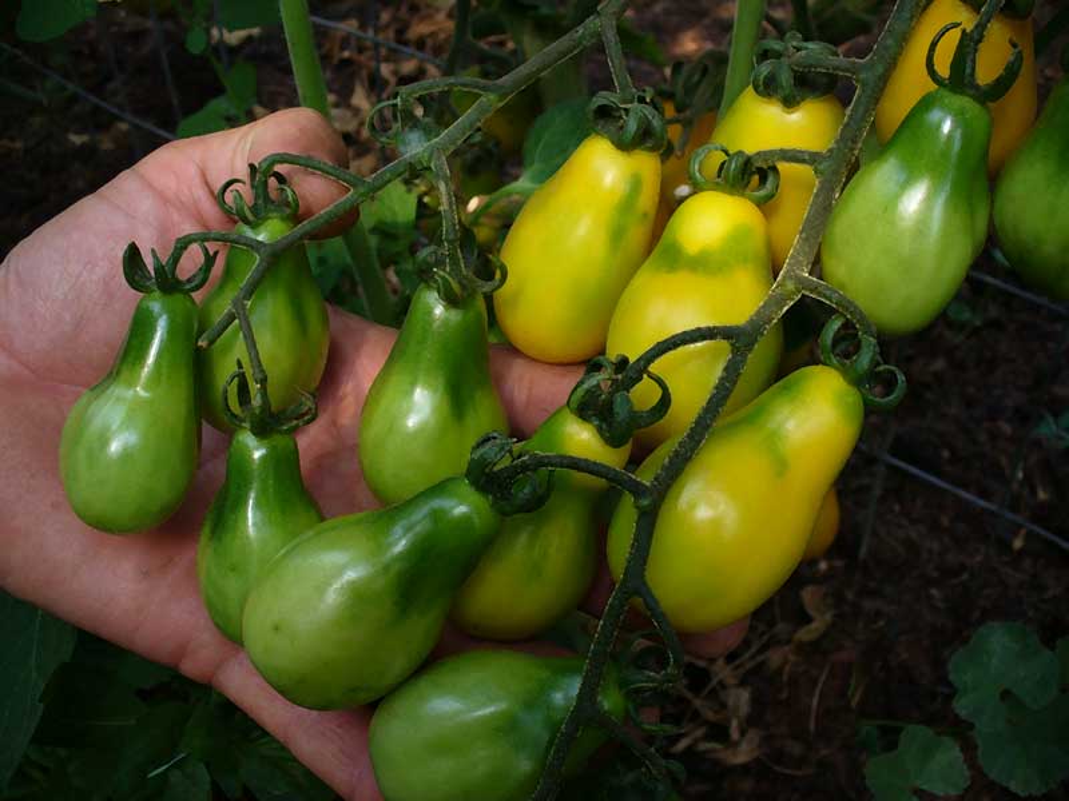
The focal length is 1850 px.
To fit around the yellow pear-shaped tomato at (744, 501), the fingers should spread 2.9 cm.
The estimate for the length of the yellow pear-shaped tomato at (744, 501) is 4.9 cm.
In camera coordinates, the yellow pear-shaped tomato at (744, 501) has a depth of 30.9 cm.
